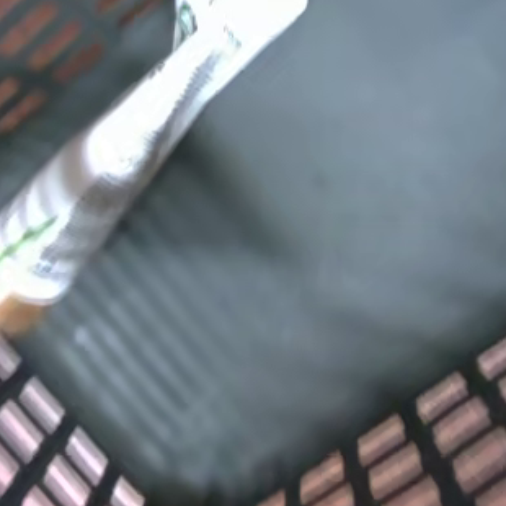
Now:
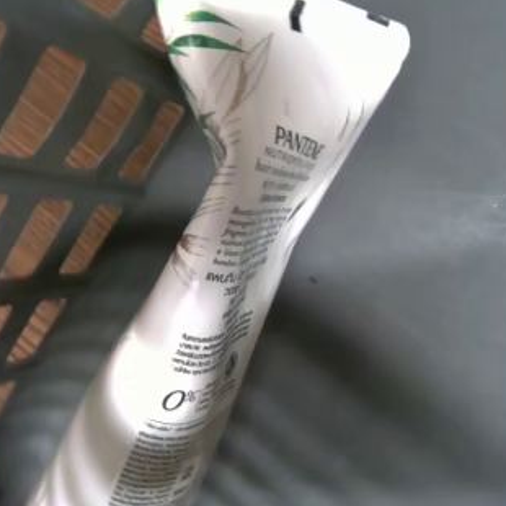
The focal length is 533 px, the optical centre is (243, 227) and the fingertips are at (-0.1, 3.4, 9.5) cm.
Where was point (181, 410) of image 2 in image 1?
[127, 171]
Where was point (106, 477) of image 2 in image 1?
[71, 194]
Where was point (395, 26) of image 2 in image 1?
out of view
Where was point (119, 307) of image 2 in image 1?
[76, 116]
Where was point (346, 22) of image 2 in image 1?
out of view
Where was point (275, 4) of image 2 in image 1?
out of view
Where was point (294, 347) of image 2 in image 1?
[188, 171]
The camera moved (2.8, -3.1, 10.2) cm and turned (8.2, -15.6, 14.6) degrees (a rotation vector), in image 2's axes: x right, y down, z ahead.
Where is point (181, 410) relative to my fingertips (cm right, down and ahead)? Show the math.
In image 1: (127, 171)
Lens distortion: small
Without the rotation = (127, 171) rotated by (-8.2, 15.6, -14.6) degrees = (272, 260)
Disparity in y = 260 - 410 = -150 px
Pixels from centre = 260 - 227 = 33 px
Depth = (focal length * move down - pixels from centre * move ahead) / disparity = (533 * (-3.1) - 33 * 10.2) / (-150) = (-1652.3 - 336.6) / (-150) = -1988.9 / (-150) = 13.3 cm
Right of the camera = (x - centre x) * depth / focal length = (181 - 243) * 13.3 / 533 = -1.5 cm
Down from the camera = (y - centre y) * depth / focal length = (410 - 227) * 13.3 / 533 = 4.6 cm
From the fingertips = (right, down, depth) - fingertips = (-1.5, 4.6, 13.3) - (-0.1, 3.4, 9.5) = (-1.4, 1.2, 3.8) cm
Would closing now pinch that exact spot? no
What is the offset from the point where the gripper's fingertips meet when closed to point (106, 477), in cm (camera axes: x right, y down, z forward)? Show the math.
In image 1: (71, 194)
Lens distortion: small
Without the rotation = (71, 194) rotated by (-8.2, 15.6, -14.6) degrees = (227, 294)
Disparity in y = 294 - 477 = -183 px
Pixels from centre = 294 - 227 = 67 px
Depth = (focal length * move down - pixels from centre * move ahead) / disparity = (533 * (-3.1) - 67 * 10.2) / (-183) = (-1652.3 - 683.4) / (-183) = -2335.7 / (-183) = 12.8 cm
Right of the camera = (x - centre x) * depth / focal length = (106 - 243) * 12.8 / 533 = -3.3 cm
Down from the camera = (y - centre y) * depth / focal length = (477 - 227) * 12.8 / 533 = 6.0 cm
From the fingertips = (right, down, depth) - fingertips = (-3.3, 6.0, 12.8) - (-0.1, 3.4, 9.5) = (-3.2, 2.6, 3.3) cm
Would closing now pinch that exact spot? no
